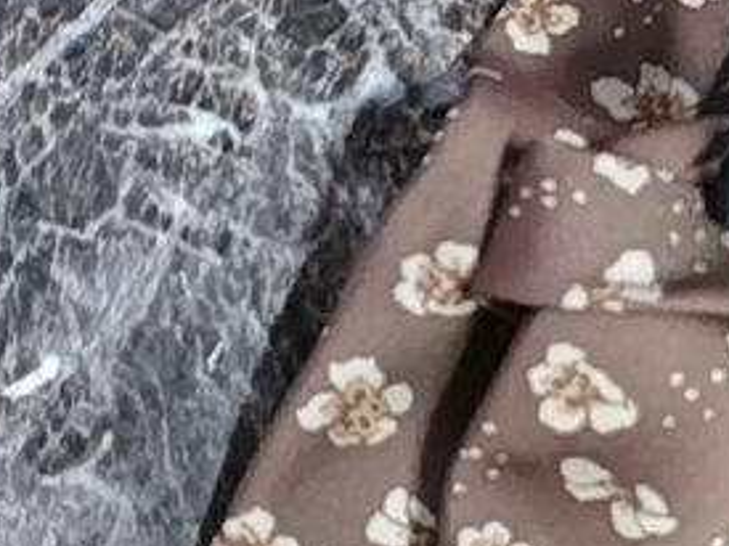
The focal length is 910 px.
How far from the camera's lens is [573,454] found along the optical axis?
3.55 inches

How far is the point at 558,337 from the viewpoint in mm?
90

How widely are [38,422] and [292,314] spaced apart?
29mm

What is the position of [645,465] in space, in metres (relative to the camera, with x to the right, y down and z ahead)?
(0.029, 0.020, 0.089)

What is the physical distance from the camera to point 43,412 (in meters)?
0.089

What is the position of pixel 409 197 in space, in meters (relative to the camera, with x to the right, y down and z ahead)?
(0.005, -0.008, 0.091)

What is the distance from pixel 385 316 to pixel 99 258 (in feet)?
0.099

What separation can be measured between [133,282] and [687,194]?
5.7 centimetres

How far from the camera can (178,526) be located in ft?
0.298

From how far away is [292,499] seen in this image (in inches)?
3.57

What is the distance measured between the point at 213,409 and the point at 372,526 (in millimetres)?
20

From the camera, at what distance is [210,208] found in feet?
0.314

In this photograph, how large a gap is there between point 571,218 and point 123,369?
47 mm

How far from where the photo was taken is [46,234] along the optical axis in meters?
0.091

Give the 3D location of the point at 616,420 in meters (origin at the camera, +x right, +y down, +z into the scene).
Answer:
(0.025, 0.015, 0.090)

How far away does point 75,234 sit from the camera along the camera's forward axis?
92 mm

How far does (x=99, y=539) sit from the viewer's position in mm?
89

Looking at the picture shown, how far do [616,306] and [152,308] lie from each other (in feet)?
0.155
